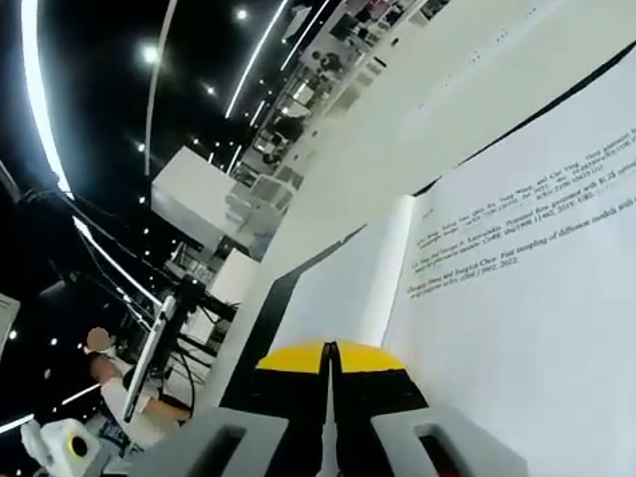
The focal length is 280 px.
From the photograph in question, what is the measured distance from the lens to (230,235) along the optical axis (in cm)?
417.1

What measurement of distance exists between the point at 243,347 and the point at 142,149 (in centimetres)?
413.6

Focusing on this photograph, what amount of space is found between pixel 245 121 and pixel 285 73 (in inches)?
47.25

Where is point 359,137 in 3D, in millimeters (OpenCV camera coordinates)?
(77, -188, 501)

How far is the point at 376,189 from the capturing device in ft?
0.926

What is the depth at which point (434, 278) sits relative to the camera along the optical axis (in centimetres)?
12.3

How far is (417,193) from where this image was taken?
0.205 m

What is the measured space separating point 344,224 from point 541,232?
9.19 inches

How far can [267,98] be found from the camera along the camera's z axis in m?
4.745

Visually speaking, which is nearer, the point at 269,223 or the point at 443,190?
the point at 443,190

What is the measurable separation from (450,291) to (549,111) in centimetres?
10.6

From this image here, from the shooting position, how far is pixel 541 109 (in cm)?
11.0

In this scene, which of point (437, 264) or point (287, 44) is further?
point (287, 44)

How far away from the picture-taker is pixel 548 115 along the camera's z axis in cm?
9.7

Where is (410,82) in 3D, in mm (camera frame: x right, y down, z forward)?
(156, -261, 406)

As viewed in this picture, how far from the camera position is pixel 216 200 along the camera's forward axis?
14.044 feet

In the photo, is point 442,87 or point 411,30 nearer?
point 442,87

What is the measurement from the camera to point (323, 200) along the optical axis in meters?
0.463

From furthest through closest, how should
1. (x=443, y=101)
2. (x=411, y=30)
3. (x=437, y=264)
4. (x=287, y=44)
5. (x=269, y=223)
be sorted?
(x=287, y=44)
(x=269, y=223)
(x=411, y=30)
(x=443, y=101)
(x=437, y=264)

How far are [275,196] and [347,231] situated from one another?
3.088 m

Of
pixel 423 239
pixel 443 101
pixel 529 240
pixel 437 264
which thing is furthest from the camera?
pixel 443 101

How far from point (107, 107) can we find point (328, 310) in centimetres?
354.7

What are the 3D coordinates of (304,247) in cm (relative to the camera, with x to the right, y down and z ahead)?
(-1.9, 1.2, 39.7)
